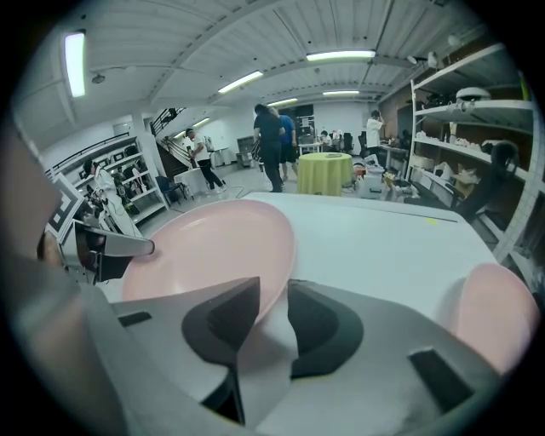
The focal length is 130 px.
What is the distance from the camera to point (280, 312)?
10.7 cm

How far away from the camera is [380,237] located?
16.1 cm

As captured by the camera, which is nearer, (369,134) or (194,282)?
(194,282)

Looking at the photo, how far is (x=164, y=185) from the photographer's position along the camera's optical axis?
268.4 cm

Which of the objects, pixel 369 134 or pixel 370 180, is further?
pixel 369 134

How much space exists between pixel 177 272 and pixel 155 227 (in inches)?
112.31

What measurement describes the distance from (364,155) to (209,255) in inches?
167.49

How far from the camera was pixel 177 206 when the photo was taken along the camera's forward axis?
2724mm

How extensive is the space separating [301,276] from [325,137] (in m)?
5.343

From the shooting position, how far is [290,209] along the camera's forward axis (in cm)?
26.4

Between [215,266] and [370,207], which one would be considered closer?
[215,266]

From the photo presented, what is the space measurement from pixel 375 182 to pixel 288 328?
6.644 ft

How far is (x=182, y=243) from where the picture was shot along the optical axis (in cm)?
21.1

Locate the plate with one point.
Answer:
(214,252)

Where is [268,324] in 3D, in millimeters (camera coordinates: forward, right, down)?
(99, -3, 102)

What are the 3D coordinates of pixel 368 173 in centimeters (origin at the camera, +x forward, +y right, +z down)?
(155.0, 138.3, -60.1)

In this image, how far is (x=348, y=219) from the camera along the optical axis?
21.0cm

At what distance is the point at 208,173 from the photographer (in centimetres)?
293.7
